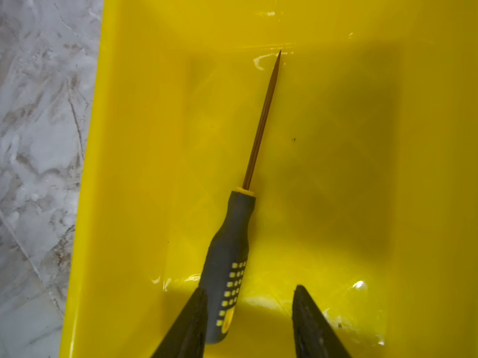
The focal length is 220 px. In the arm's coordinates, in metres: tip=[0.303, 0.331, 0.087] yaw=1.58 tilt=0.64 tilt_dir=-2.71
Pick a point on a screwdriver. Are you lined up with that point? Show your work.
Screwdriver: at (227, 254)
Going straight down, the gripper lands at: (278, 260)
Error right in the image ~ -0.028 m
Error up in the image ~ 0.007 m
Image right, in the arm's axes = (cos(yaw), sin(yaw)) = (cos(1.58), sin(1.58)) = (-0.009, 1.000)
Image up, in the arm's axes = (-sin(yaw), cos(yaw)) = (-1.000, -0.009)
Move = error right * image right + error up * image up = -0.028 * (-0.009, 1.000) + 0.007 * (-1.000, -0.009) = (-0.007, -0.028) m
New position = tip + move = (0.303, 0.331) + (-0.007, -0.028) = (0.296, 0.303) m
Length of the move = sqrt((-0.007)**2 + (-0.028)**2) = 0.029 m
Lined up (within 0.02 m)? 0.029 >= 0.02, so no
